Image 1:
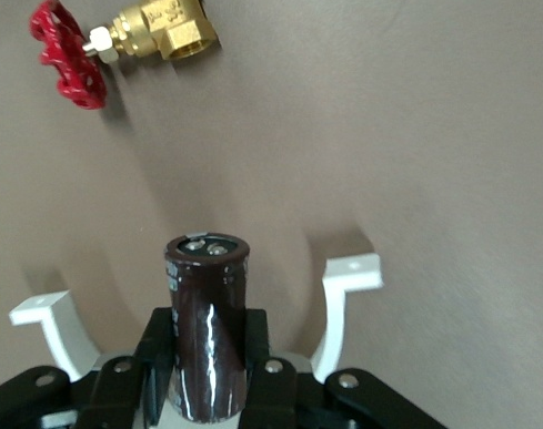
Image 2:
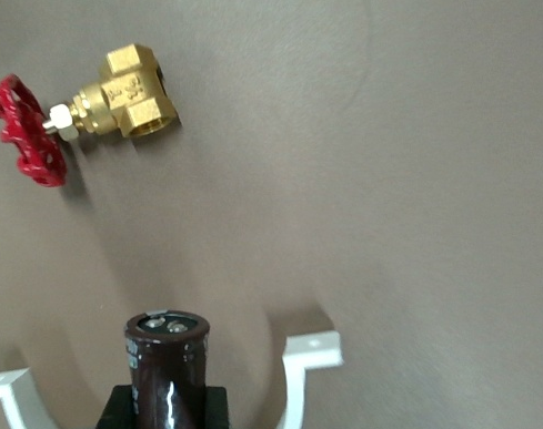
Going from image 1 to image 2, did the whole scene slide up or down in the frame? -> Down.
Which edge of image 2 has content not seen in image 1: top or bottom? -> Top.
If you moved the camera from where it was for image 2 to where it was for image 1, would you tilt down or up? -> Down.
